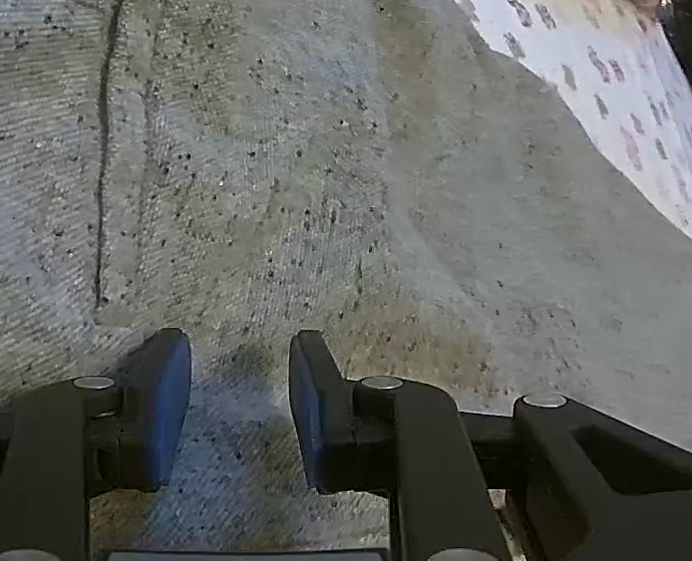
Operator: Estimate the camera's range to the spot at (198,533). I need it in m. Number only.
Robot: 0.148
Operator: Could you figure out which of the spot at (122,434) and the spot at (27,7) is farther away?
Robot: spot at (27,7)
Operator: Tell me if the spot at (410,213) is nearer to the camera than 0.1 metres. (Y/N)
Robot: N.
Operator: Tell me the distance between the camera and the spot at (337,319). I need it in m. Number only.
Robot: 0.204
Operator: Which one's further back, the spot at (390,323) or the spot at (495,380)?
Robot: spot at (495,380)
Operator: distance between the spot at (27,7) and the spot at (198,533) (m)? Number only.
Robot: 0.112
